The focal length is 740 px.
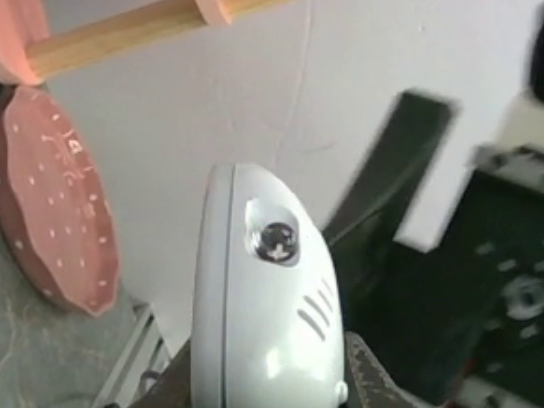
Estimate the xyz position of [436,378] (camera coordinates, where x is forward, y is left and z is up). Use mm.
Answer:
(238, -54, -58)

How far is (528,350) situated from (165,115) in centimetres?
57.8

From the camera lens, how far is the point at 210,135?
77.2 cm

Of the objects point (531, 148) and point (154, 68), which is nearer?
point (531, 148)

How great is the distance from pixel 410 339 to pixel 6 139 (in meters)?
0.384

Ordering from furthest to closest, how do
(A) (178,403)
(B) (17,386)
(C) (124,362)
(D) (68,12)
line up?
(D) (68,12) > (C) (124,362) > (B) (17,386) > (A) (178,403)

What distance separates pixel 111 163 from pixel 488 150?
22.60 inches

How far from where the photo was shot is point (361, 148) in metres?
0.773

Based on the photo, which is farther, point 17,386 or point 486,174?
point 17,386

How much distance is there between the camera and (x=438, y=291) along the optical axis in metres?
0.249

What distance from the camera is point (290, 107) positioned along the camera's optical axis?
763 millimetres

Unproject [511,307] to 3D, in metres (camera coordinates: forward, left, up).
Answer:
(0.244, -0.081, -0.035)

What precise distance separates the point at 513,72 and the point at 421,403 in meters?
0.581

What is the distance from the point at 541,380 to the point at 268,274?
0.573 ft

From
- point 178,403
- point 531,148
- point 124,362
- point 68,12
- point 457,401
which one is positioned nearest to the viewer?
point 178,403

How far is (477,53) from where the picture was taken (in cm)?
74.3

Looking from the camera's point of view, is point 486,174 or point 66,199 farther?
point 66,199

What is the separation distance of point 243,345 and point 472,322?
17.0 cm

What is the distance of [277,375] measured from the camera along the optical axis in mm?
87

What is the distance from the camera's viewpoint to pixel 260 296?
9.0cm

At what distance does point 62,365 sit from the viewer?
0.562m

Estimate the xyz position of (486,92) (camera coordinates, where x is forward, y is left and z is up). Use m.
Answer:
(0.753, -0.220, 0.113)

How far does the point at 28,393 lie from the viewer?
495 millimetres
